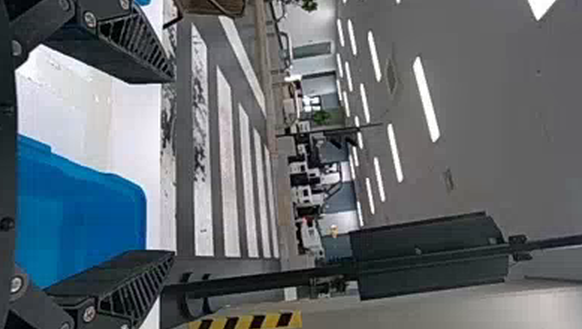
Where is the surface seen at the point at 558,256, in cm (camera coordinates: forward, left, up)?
(237.4, -196.2, -67.5)

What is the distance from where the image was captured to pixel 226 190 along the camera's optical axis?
3538 mm

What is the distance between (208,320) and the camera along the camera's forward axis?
7.264 feet

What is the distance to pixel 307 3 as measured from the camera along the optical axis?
8.862 meters

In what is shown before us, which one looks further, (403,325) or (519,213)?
(519,213)

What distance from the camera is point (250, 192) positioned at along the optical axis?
4654mm

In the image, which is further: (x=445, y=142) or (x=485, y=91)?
(x=445, y=142)

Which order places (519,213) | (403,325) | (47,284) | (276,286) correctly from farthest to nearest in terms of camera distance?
(519,213)
(403,325)
(276,286)
(47,284)

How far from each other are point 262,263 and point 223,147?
1.993 meters

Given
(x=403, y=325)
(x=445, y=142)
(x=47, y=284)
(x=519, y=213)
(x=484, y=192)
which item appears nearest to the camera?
(x=47, y=284)

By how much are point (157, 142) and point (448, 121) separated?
4051mm

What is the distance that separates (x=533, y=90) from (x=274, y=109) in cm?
573.8

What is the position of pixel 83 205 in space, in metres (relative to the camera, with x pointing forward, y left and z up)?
(0.410, 0.266, -0.053)

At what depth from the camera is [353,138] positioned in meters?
7.239

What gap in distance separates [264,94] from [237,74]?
244.1 cm

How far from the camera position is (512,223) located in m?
2.928

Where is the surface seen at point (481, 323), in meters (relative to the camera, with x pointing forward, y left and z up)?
(2.031, -1.192, -1.002)

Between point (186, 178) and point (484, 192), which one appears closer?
point (186, 178)

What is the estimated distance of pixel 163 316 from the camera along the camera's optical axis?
1.949 m

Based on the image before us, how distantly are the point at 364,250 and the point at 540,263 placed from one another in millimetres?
1958

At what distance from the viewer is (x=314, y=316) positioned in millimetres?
2152

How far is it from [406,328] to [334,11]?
28.977ft

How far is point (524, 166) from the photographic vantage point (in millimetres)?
2628
